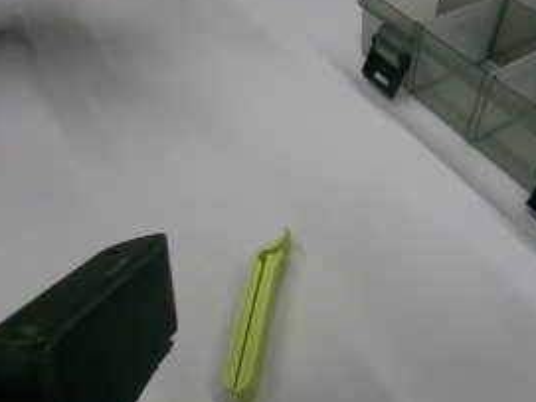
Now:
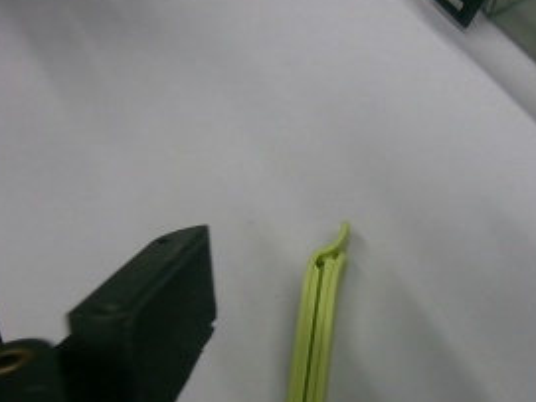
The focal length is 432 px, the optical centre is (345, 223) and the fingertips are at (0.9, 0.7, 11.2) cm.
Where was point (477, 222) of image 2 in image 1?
[396, 234]
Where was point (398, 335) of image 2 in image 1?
[327, 317]
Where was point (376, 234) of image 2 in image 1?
[315, 244]
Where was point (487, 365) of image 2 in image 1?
[400, 341]
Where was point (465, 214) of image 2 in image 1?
[387, 229]
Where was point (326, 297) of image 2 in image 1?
[265, 282]
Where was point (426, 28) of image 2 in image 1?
[362, 100]
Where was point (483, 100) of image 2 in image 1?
[404, 148]
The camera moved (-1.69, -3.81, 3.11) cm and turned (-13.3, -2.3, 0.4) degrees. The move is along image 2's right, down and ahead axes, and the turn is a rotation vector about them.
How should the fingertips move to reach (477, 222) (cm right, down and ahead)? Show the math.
Match in image 1: (396, 234)
Lens distortion: small
Without the rotation = (396, 234) rotated by (13.3, 2.3, -0.4) degrees = (415, 132)
Shift in y = 132 - 222 = -90 px
Pixels from centre = 132 - 223 = -91 px
Depth = (focal length * move down - pixels from centre * move ahead) / shift = (432 * (-3.81) - (-91) * 3.11) / (-90) = (-1645.92 - (-283.01)) / (-90) = -1362.91 / (-90) = 15.1 cm
Right of the camera = (x - centre x) * depth / focal length = (477 - 345) * 15.1 / 432 = 4.6 cm
Down from the camera = (y - centre y) * depth / focal length = (222 - 223) * 15.1 / 432 = 0.0 cm
From the fingertips = (right, down, depth) - fingertips = (4.6, 0.0, 15.1) - (0.9, 0.7, 11.2) = (3.7, -0.7, 3.9) cm
Between the fingers? no
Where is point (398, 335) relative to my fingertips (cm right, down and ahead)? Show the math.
Match in image 1: (327, 317)
Lens distortion: small
Without the rotation = (327, 317) rotated by (13.3, 2.3, -0.4) degrees = (345, 215)
Shift in y = 215 - 335 = -120 px
Pixels from centre = 215 - 223 = -8 px
Depth = (focal length * move down - pixels from centre * move ahead) / shift = (432 * (-3.81) - (-8) * 3.11) / (-120) = (-1645.92 - (-24.88)) / (-120) = -1621.04 / (-120) = 13.5 cm
Right of the camera = (x - centre x) * depth / focal length = (398 - 345) * 13.5 / 432 = 1.7 cm
Down from the camera = (y - centre y) * depth / focal length = (335 - 223) * 13.5 / 432 = 3.5 cm
From the fingertips = (right, down, depth) - fingertips = (1.7, 3.5, 13.5) - (0.9, 0.7, 11.2) = (0.8, 2.8, 2.3) cm
Between the fingers? no
